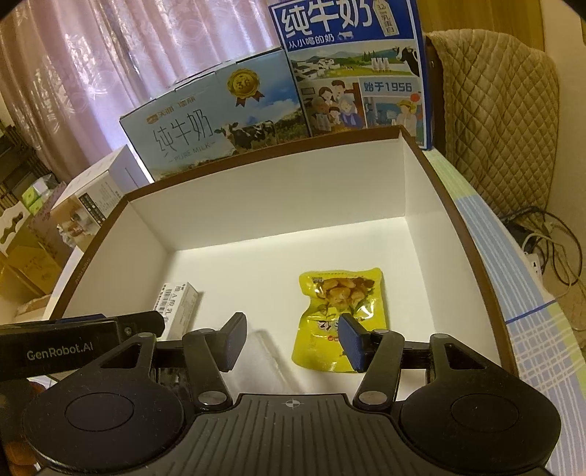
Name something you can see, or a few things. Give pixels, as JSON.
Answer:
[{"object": "yellow snack bag", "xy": [340, 314]}]

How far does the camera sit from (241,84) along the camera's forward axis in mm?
340

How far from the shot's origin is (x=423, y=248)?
23.4 centimetres

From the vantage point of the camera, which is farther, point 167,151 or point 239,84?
point 167,151

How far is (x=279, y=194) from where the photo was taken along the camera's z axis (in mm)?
295

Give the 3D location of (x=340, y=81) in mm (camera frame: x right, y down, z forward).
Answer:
(76, -272, 368)

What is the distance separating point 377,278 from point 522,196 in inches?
25.02

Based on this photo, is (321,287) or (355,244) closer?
(321,287)

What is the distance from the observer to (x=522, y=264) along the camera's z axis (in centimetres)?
21.5

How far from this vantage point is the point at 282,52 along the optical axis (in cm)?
31.7

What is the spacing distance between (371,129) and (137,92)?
135.1cm

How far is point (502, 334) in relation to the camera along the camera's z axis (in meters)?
0.090

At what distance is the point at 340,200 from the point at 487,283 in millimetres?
205

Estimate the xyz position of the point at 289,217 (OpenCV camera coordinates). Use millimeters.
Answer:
(-3, -42, 318)

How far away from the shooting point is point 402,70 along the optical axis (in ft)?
1.007

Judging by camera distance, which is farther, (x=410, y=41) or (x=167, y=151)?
(x=167, y=151)

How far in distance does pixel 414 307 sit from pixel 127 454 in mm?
241

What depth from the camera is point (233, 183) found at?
0.287 m
